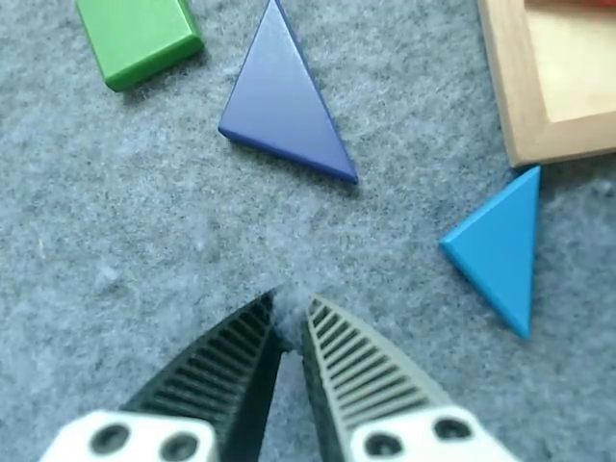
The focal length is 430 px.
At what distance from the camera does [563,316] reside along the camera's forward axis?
0.398ft

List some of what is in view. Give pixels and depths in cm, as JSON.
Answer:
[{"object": "grey carpet", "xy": [126, 242], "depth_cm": 14.5}, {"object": "purple triangle", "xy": [284, 107], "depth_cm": 13.1}, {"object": "wooden tray", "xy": [519, 87], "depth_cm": 12.1}, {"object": "blue triangle", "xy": [500, 245], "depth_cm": 11.7}, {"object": "green square", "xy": [140, 39], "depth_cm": 14.2}]

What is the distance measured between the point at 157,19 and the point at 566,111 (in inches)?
4.97

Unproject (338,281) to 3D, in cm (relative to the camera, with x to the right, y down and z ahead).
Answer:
(0.9, 1.5, 13.2)

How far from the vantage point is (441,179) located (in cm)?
13.0

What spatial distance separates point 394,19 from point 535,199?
0.229ft

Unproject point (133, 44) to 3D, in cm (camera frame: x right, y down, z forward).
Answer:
(-5.7, -6.1, 14.2)

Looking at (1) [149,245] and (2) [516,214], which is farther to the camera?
(1) [149,245]

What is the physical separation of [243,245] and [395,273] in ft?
0.157

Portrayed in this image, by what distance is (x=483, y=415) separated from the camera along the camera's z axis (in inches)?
4.81

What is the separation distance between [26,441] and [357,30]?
173 mm

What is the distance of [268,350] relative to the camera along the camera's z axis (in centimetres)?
10.9

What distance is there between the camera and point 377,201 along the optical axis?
132 millimetres

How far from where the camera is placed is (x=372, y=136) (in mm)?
135

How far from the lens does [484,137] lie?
5.08 inches

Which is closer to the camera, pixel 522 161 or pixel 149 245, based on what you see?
pixel 522 161

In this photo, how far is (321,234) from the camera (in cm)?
13.4

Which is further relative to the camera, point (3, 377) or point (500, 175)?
point (3, 377)
